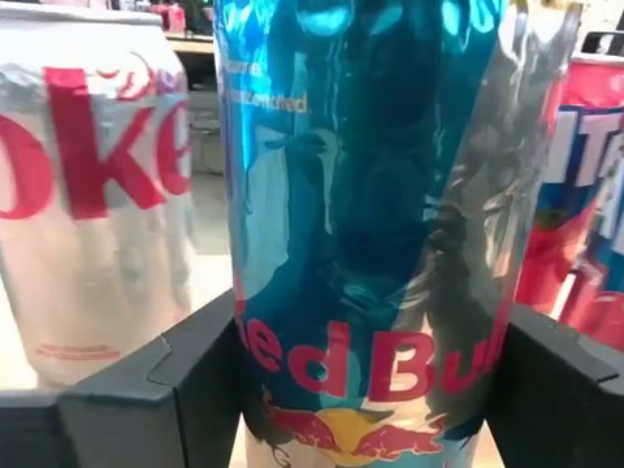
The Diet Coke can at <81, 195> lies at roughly 12 cm from the camera.
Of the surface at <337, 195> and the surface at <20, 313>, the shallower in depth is the surface at <337, 195>.
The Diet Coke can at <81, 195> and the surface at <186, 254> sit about 4 cm from each other.
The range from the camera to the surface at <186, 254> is 15 cm.
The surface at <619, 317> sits 12 cm from the camera.
